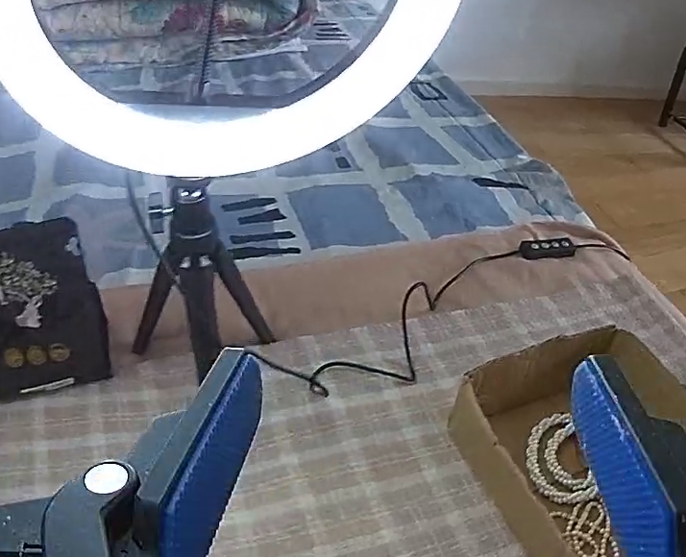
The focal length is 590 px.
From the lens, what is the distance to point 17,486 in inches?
14.65

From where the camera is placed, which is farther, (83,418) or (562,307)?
(562,307)

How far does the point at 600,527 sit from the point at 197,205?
1.182 feet

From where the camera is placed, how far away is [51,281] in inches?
15.68

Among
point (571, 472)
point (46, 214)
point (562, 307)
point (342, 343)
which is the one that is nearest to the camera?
point (571, 472)

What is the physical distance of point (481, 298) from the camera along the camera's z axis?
22.76 inches

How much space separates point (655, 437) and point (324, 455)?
1.210 feet

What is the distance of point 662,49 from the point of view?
6.141ft

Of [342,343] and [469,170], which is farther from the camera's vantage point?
[469,170]

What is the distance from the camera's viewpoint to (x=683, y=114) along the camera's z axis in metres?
1.89

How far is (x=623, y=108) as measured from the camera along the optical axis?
1.90 metres

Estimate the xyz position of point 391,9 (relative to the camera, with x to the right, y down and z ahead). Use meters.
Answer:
(0.023, -0.139, 0.284)

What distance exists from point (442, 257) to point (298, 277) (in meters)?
0.15

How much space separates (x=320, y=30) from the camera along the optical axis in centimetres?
122.2

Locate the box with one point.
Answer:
[488, 402]

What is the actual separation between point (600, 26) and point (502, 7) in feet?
1.36

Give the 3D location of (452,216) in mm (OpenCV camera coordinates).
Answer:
(133, -75, 712)

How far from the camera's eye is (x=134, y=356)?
484mm
